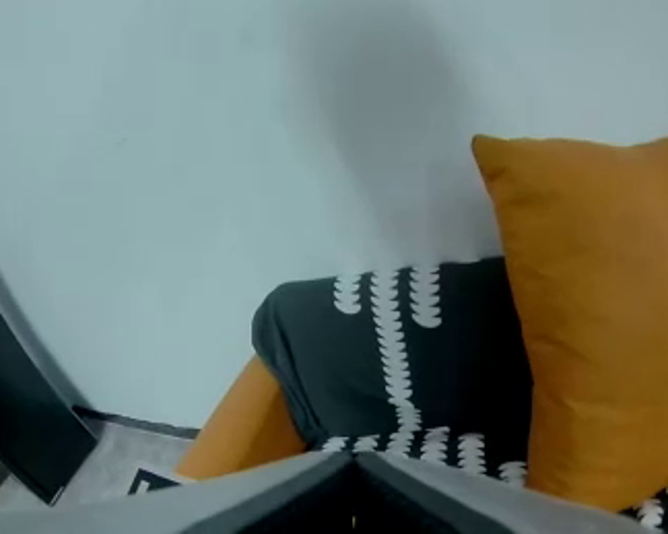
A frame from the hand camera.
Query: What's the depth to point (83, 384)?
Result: Looks like 1126 millimeters.
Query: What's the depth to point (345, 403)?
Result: Looks like 551 millimeters.
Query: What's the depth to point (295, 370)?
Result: Looks like 558 millimeters.
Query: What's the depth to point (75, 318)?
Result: Looks like 897 millimeters.
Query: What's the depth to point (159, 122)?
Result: Looks like 527 millimeters.
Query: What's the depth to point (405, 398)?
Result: Looks like 502 millimeters.
